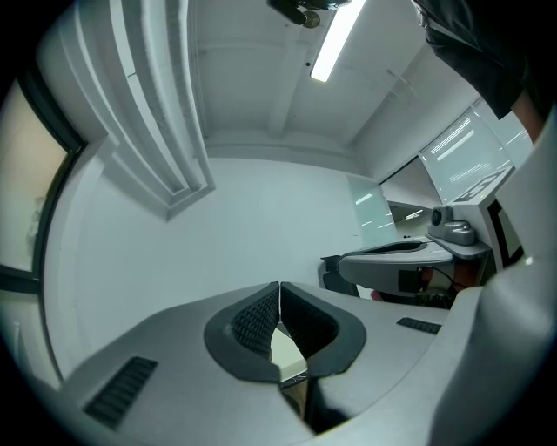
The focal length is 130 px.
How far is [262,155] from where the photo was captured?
2.110m

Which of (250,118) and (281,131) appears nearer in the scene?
(250,118)

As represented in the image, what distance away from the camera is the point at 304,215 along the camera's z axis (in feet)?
5.550

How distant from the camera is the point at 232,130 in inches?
86.18

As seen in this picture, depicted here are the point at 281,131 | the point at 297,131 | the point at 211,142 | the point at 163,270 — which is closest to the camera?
the point at 163,270

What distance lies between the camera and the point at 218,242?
4.419 ft

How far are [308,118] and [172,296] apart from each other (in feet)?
11.546

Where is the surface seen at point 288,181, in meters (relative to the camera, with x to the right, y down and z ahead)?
(0.130, -0.534, 1.844)

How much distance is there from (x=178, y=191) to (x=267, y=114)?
197.9 centimetres

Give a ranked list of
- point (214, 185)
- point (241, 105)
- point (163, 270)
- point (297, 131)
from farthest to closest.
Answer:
point (297, 131) > point (241, 105) > point (214, 185) > point (163, 270)

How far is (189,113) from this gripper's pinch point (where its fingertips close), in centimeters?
111.3

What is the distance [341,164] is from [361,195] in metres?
0.873

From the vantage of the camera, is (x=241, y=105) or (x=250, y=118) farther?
(x=250, y=118)

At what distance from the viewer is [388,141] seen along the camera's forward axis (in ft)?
6.391

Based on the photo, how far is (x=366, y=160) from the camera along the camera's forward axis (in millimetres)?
2548

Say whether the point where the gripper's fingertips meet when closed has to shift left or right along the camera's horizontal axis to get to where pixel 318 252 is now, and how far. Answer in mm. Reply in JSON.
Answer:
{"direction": "right", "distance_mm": 466}

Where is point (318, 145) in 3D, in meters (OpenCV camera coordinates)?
(0.823, -1.555, 2.536)

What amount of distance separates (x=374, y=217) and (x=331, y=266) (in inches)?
54.64

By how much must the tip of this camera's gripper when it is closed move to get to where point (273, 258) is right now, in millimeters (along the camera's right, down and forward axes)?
(-71, 384, 1304)

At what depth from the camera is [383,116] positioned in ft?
6.122

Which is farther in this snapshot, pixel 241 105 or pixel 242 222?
pixel 241 105

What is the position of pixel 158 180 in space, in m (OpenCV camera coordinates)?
(-1.309, -0.413, 1.101)

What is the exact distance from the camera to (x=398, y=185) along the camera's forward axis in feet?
8.986

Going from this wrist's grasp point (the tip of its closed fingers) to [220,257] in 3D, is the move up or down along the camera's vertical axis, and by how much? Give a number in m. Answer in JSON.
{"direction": "down", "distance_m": 0.357}

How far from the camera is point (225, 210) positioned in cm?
149.4

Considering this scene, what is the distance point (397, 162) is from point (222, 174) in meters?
3.037

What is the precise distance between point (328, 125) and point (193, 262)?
339.1cm
